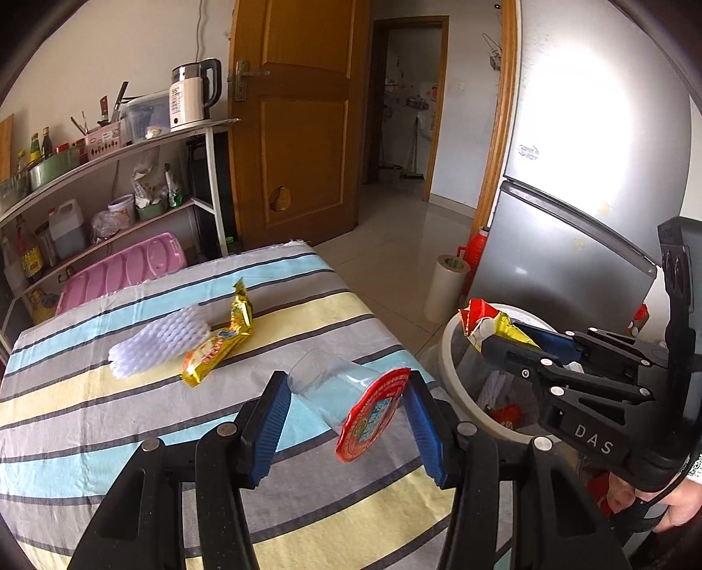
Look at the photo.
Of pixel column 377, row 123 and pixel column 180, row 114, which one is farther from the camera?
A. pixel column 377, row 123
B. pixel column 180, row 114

A

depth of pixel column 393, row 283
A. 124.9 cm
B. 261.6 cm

A

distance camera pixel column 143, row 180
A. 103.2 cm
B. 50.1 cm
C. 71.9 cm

C

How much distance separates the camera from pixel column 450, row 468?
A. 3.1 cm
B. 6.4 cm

B

